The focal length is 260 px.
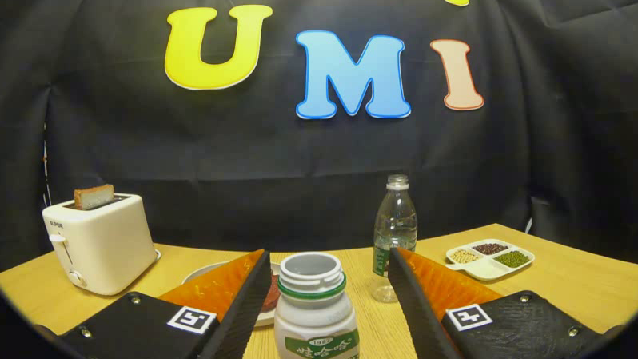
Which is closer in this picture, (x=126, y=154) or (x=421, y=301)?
(x=421, y=301)

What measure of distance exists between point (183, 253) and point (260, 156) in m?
0.322

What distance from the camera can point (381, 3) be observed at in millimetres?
647

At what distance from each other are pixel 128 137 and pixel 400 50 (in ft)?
2.715

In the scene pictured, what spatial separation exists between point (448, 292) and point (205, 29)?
795 millimetres

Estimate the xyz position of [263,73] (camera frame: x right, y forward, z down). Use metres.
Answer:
(-0.146, 0.606, -0.306)

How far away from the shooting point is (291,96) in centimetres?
62.5

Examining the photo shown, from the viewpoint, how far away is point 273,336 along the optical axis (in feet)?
0.833

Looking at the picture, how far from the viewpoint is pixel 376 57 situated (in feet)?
2.163

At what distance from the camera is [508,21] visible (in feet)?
2.375

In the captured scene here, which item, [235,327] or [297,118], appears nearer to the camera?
[235,327]

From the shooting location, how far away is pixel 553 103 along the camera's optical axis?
639mm

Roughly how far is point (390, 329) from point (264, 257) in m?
0.238

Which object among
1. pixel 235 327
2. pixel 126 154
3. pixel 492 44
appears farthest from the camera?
pixel 492 44

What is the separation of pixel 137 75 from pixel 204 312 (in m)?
0.741

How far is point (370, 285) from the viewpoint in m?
0.385

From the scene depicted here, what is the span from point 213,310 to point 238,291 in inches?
0.74

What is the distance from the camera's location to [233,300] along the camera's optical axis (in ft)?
0.308

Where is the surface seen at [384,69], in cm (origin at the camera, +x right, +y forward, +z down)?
(18.4, 66.6, -35.6)

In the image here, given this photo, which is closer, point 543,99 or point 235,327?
point 235,327

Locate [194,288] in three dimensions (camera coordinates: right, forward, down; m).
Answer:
(-0.056, 0.099, 0.057)

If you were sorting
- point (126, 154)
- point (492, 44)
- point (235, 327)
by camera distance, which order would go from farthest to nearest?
point (492, 44), point (126, 154), point (235, 327)

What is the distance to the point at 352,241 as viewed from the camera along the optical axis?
0.684 metres
